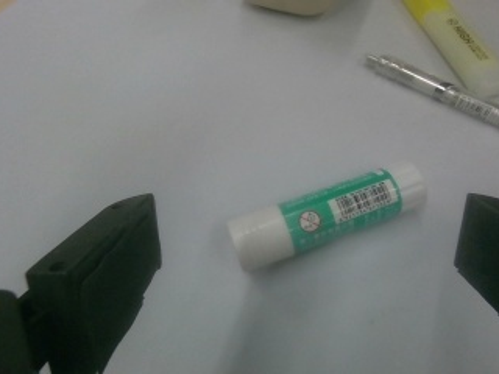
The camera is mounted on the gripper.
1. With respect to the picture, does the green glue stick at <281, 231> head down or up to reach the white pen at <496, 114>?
up
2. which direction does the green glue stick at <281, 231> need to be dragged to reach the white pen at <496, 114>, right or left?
right
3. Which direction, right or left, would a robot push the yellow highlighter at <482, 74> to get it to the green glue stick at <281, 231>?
left
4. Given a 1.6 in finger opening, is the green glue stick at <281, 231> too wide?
no
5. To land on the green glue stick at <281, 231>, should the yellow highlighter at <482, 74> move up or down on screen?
down
